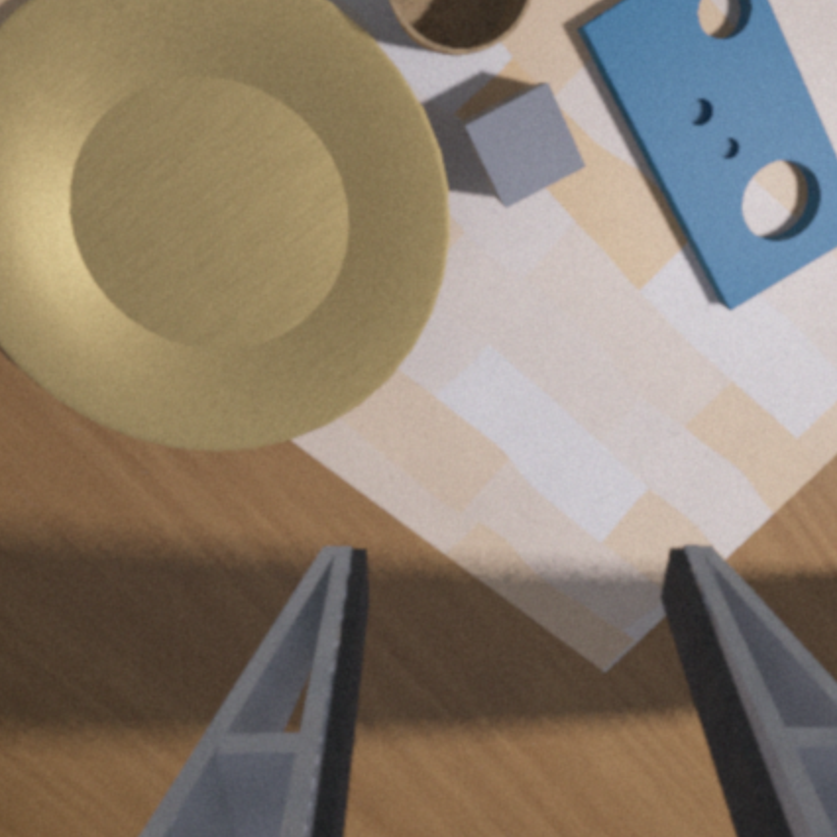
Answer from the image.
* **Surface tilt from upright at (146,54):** 71 deg
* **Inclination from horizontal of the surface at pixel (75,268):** 18 deg
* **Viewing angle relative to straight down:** 23 deg
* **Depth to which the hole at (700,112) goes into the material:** 0.7 centimetres
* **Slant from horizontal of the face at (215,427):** 19 deg
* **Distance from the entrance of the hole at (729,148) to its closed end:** 0.5 centimetres
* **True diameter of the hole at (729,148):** 1.0 centimetres
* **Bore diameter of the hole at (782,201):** 3.9 centimetres
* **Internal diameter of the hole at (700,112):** 1.3 centimetres
